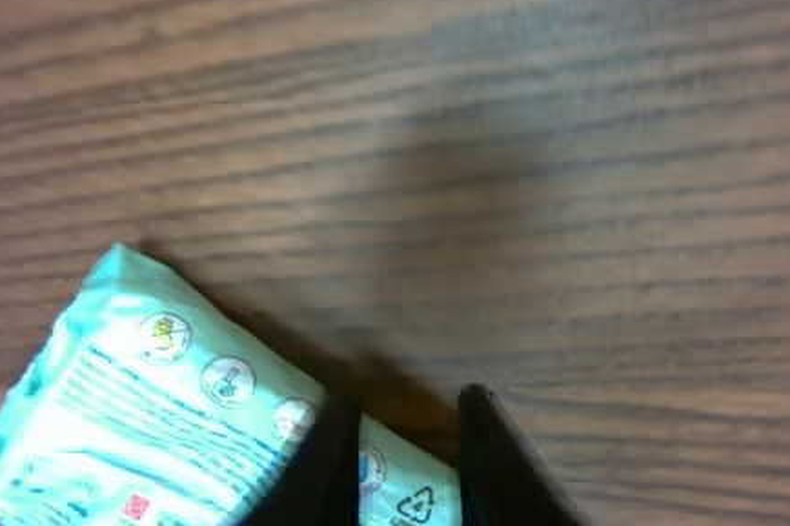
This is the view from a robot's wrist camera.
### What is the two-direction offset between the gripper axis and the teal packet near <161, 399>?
Left 64 mm, down 33 mm.

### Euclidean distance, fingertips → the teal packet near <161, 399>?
81 mm.

